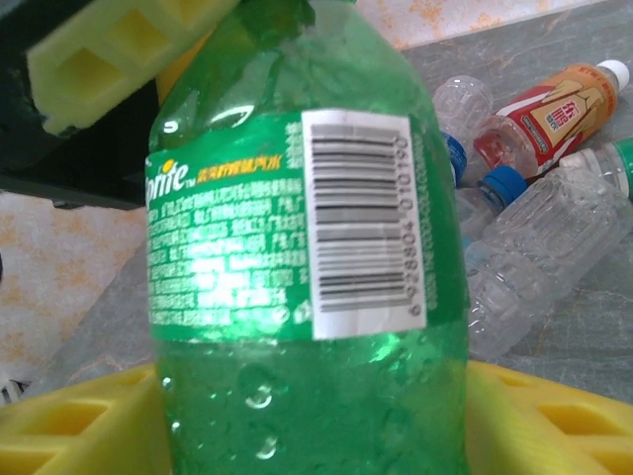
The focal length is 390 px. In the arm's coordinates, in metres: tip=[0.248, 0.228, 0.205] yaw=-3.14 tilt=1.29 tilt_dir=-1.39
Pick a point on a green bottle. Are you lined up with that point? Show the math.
Green bottle: at (309, 291)
Going straight down, the gripper lands at: (322, 379)
Error right in the picture ≈ 0.019 m (measured in the arm's xy plane; from this camera angle, the point appears left of the landing spot)
Error up in the picture ≈ -0.003 m
Picture right, in the arm's axes = (cos(yaw), sin(yaw)) = (cos(-3.14), sin(-3.14)) = (-1.000, -0.002)
Picture up, in the arm's axes = (-sin(yaw), cos(yaw)) = (0.002, -1.000)
Move = error right · picture right + error up · picture up = 0.019 · (-1.000, -0.002) + (-0.003) · (0.002, -1.000) = (-0.019, 0.003) m
Goal = tip + move = (0.248, 0.228) + (-0.019, 0.003) = (0.229, 0.231) m
Length of the move = √((-0.019)² + 0.003²) = 0.019 m
Lined up (within 0.02 m)? 0.019 < 0.02, so yes
